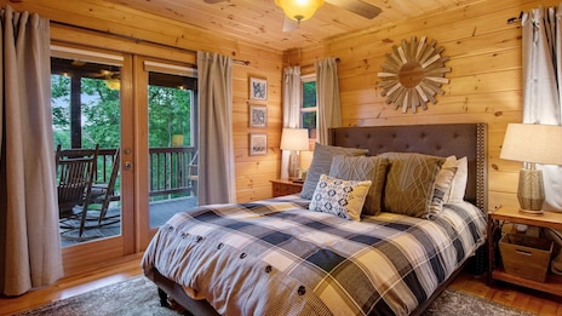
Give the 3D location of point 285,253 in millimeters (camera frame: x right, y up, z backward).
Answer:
(29, -457, -1604)

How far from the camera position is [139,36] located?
3.32 meters

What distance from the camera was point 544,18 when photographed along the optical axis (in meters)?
2.30

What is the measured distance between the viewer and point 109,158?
329 centimetres

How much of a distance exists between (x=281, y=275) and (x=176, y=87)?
111 inches

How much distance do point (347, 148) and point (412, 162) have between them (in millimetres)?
995

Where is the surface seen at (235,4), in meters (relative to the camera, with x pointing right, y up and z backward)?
(-0.42, 1.45, -3.05)

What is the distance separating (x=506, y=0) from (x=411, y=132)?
1385 mm

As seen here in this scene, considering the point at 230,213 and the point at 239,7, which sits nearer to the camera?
the point at 230,213

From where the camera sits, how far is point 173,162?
3748mm

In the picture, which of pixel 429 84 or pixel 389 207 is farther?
pixel 429 84

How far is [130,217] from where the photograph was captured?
346cm

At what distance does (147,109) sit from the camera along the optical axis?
3470mm

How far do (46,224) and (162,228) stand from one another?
3.84ft

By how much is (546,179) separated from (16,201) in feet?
13.2

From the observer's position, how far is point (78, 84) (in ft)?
10.1

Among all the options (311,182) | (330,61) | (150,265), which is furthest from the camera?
(330,61)

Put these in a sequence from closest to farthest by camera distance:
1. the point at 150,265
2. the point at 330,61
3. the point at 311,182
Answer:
the point at 150,265
the point at 311,182
the point at 330,61

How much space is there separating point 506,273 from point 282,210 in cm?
178

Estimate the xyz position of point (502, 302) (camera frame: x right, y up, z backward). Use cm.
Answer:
(157, -102, -224)

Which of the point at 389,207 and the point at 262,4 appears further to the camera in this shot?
the point at 262,4

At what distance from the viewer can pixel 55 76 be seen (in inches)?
117

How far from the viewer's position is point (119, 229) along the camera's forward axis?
11.2 ft
